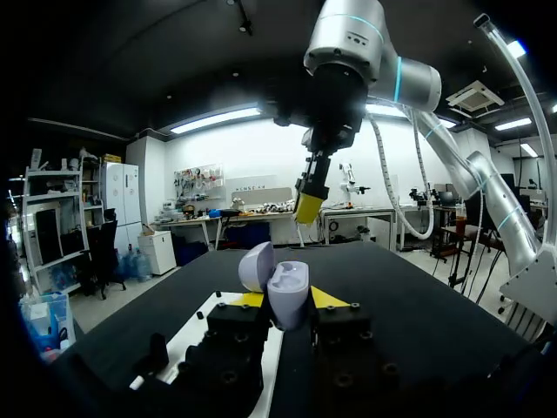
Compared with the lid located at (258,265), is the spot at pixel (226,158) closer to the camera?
No.
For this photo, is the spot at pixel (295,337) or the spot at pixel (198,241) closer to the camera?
The spot at pixel (295,337).
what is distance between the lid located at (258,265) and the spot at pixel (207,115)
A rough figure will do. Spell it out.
Three hundred forty-eight centimetres.
